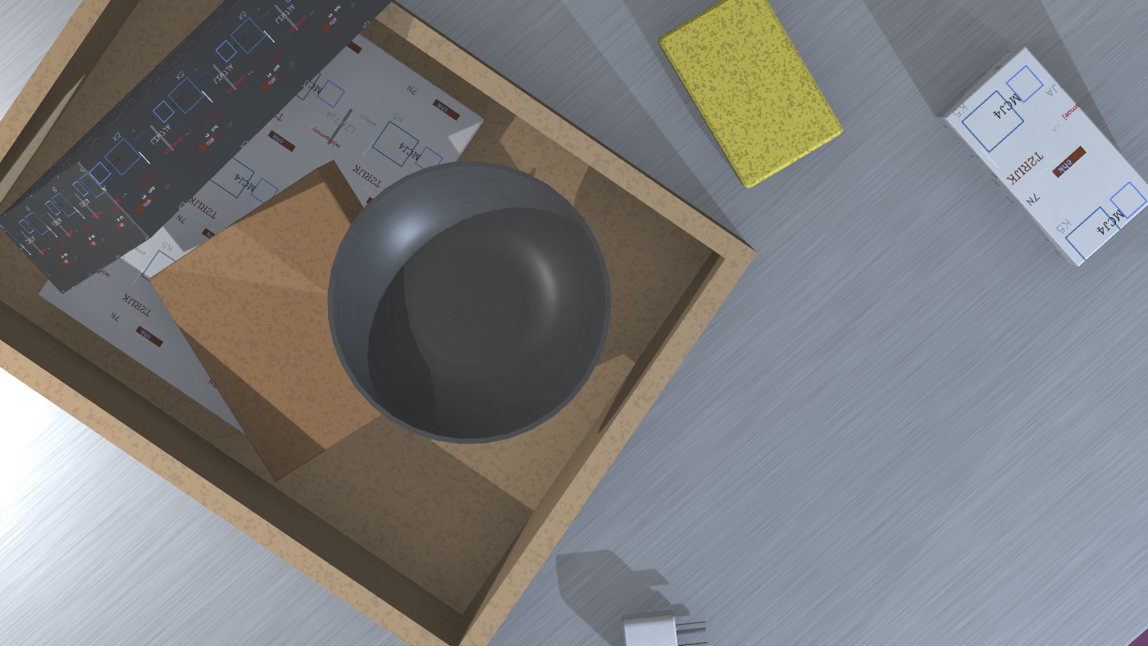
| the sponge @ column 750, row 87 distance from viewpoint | 2.75 m. |
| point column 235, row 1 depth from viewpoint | 2.62 m. |
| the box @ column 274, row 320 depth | 2.71 m. |
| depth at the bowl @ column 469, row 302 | 2.67 m. |
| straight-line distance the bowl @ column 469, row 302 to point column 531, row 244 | 0.05 m. |
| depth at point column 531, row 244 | 2.67 m. |
